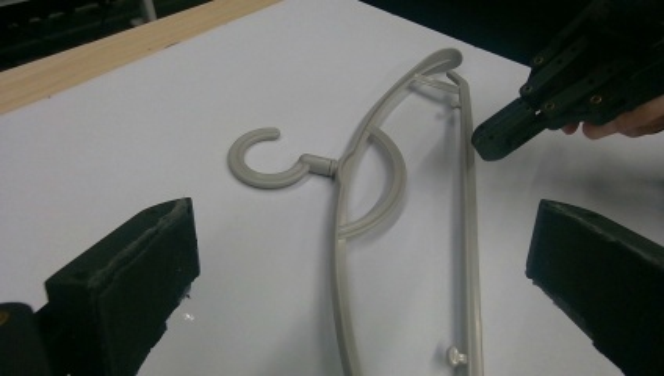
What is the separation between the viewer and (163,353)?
17.2cm

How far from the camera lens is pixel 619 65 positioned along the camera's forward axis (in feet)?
0.63

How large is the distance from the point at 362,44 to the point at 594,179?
0.28m

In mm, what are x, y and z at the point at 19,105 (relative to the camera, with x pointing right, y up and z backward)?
(-279, 74, -301)

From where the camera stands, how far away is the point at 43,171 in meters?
0.23

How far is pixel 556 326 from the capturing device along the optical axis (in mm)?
209

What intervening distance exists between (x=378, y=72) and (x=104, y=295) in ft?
1.19

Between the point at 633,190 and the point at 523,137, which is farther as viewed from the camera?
the point at 633,190

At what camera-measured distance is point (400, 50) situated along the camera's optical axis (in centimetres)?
41.4

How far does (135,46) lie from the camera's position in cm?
38.7

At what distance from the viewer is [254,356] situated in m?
0.18

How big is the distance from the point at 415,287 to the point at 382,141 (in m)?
0.13

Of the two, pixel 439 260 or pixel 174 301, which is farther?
pixel 439 260

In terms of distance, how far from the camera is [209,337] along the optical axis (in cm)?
17.9

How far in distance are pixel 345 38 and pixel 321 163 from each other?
0.750ft

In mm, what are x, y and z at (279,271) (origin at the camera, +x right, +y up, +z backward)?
(-32, -51, -209)

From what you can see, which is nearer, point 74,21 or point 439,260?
point 439,260
